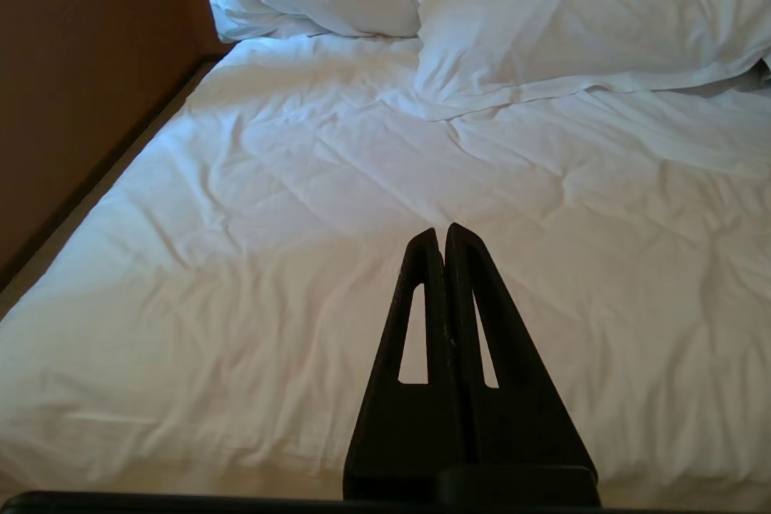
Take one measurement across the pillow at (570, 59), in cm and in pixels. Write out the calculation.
Real size ≈ 61.4 cm
Opposite edges: (420, 59), (757, 59)
Size in the image = 757 - 420 = 337 px
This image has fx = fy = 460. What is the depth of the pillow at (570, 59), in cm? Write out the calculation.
Distance = focal length × real size / size in the image = 460 × 61.4 / 337 = 83.8 cm
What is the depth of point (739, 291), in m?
0.50
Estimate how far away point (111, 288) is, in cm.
53.6
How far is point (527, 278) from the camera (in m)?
0.53
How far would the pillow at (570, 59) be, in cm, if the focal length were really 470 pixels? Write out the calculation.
Distance = focal length × real size / size in the image = 470 × 61.4 / 337 = 85.6 cm
